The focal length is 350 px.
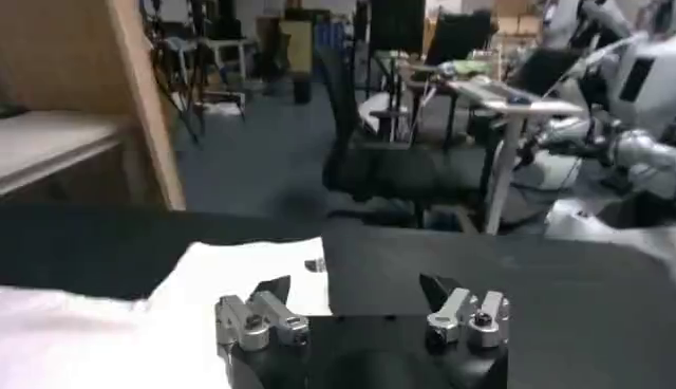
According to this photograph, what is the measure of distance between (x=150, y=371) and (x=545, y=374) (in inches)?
13.94

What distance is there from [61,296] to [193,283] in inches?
5.61

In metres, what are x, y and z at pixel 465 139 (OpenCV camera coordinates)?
(1.332, -0.641, 3.678)

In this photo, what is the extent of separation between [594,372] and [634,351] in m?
0.06

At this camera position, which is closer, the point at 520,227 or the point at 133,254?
the point at 133,254

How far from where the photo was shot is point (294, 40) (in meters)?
6.31

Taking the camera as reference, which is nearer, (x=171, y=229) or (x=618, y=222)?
(x=171, y=229)

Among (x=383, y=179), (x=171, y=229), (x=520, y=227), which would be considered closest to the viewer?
(x=171, y=229)

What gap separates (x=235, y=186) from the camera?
8.777 feet

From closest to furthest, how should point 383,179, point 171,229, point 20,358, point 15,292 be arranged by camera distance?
point 20,358 < point 15,292 < point 171,229 < point 383,179

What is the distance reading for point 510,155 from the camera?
5.003 feet

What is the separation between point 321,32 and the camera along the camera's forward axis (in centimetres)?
634.7

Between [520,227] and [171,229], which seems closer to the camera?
[171,229]

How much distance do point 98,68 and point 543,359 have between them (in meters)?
1.59

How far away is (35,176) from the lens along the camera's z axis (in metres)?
0.80

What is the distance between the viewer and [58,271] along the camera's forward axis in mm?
424

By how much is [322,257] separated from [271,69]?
21.372 ft

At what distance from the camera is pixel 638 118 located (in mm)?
1336

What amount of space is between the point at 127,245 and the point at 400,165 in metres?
1.20

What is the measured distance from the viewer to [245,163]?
3.12 m

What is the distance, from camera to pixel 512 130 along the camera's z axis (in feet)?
4.76

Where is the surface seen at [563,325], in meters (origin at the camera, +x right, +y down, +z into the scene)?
(0.235, 0.133, 0.360)

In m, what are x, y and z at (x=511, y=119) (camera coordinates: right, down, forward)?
(0.656, -0.303, 1.313)
